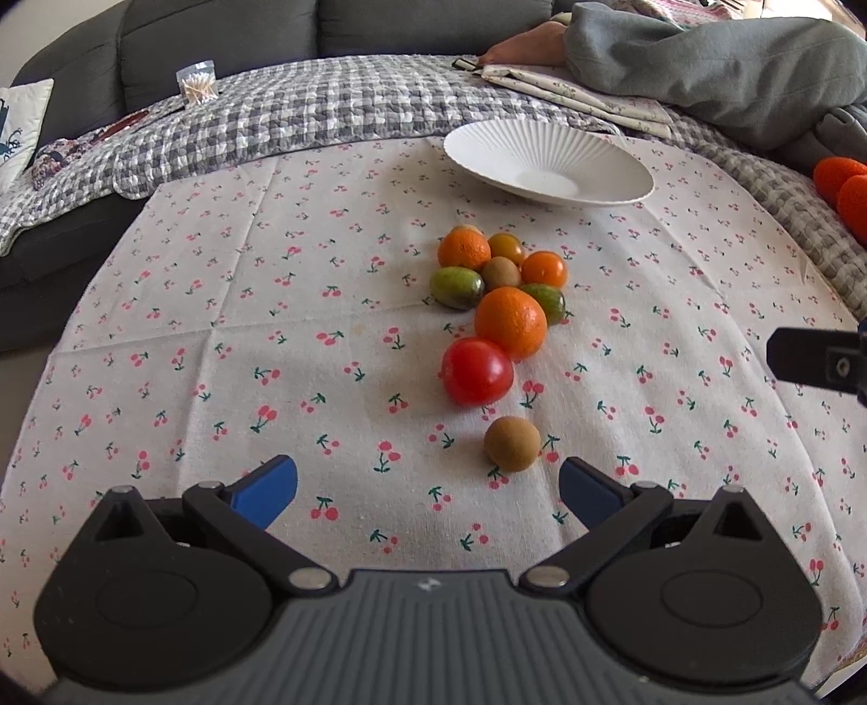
By true physical size, the smaller of the small tan round fruit at 513,441 and the red cherry tomato at 477,373 is the small tan round fruit.
the small tan round fruit at 513,441 is the destination; in depth from the camera, the white plate at 546,162 goes closer
To be in the horizontal centre of the wrist-camera image, the cherry-print cloth at 263,314 would need to be nudged to the right.
In this photo, the way the cherry-print cloth at 263,314 must go, left or right, to reach the white plate at 546,162 is right.
Given the location of the red cherry tomato at 477,373, the move that brings the white plate at 546,162 there in camera terms is 0.11 meters left, 0.23 meters down and 0.20 meters back.
To reach the small tan round fruit at 513,441, the cherry-print cloth at 263,314 would have to move horizontally in the image, toward the right.
Pushing the white plate at 546,162 to the cherry-print cloth at 263,314 moves it, in depth from the camera, closer
In image terms, the vertical direction the small tan round fruit at 513,441 must move to reach the cherry-print cloth at 263,314 is up.
